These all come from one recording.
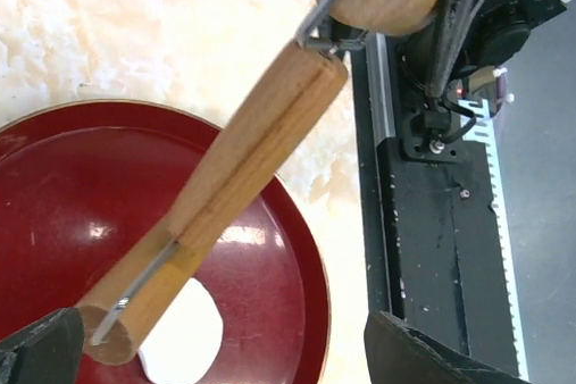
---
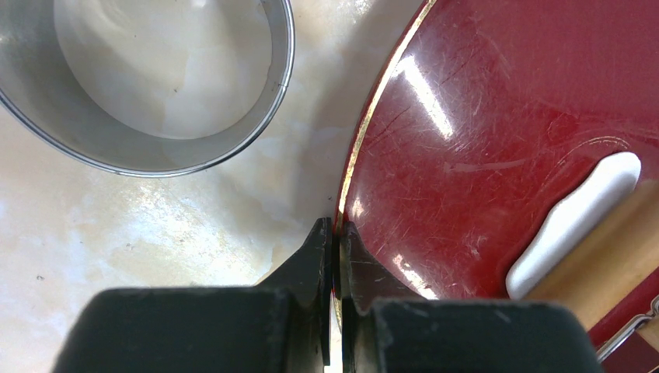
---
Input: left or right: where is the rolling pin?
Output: right
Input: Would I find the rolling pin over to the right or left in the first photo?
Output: left
